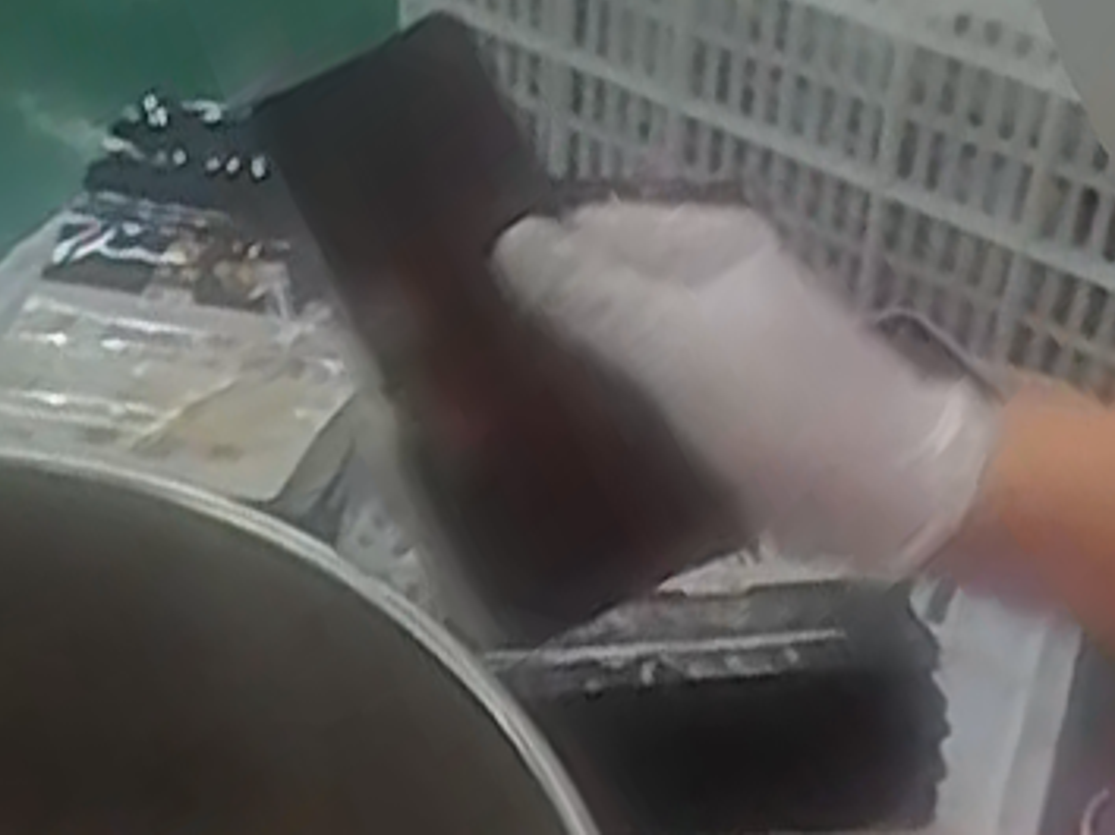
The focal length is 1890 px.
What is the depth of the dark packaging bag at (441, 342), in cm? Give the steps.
Edges: (328, 72), (622, 604)
Actual span ≈ 15.5 cm
Apparent span = √((622 - 328)² + (604 - 72)²) = 608 px
Distance from the camera = focal length · actual span / apparent span = 1890 · 15.5 / 608 = 48.2 cm
